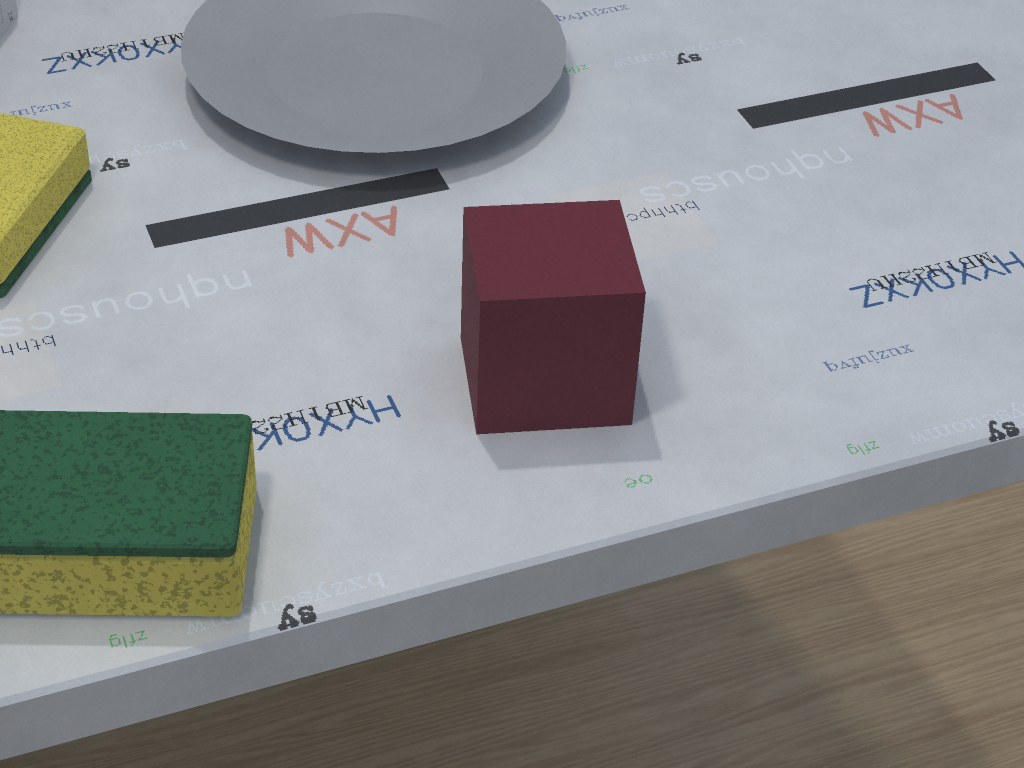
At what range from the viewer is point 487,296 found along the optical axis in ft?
2.20

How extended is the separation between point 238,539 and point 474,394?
121 mm

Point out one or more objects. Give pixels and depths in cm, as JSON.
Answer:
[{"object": "block", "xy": [550, 316], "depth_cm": 67.7}]

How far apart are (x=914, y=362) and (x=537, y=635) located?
90.1 centimetres

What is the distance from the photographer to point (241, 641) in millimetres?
633

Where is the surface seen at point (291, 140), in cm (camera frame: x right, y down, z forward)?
(-9.6, -10.6, 82.1)

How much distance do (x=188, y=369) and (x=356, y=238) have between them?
0.10m

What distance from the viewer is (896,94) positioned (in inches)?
35.35

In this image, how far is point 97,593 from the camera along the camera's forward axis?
628 millimetres

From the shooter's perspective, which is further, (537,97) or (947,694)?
(947,694)

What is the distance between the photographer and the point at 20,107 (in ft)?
2.84

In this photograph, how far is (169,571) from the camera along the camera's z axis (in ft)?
2.04

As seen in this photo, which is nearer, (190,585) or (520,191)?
(190,585)

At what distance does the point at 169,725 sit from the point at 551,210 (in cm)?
93.3

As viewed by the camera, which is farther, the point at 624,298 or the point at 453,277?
the point at 453,277

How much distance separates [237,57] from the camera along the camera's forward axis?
88.4 cm

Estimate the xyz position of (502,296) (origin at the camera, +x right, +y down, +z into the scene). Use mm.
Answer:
(-3, -31, 671)

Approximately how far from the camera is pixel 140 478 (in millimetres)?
636
